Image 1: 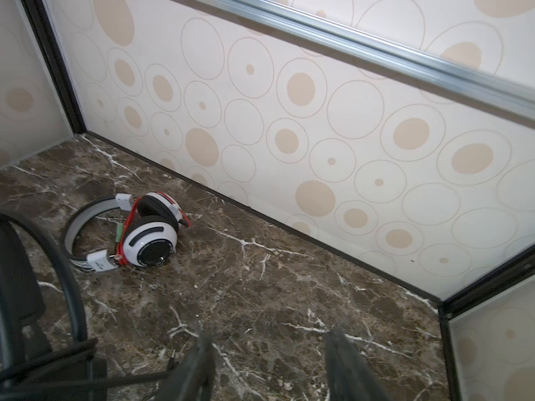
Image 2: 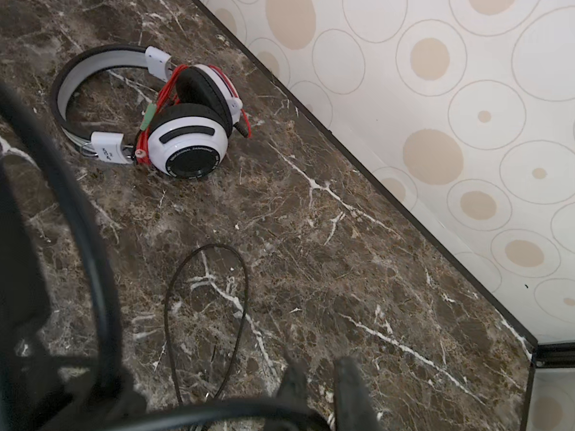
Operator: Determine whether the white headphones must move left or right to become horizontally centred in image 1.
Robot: right
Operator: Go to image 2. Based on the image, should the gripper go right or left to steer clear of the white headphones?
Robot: right
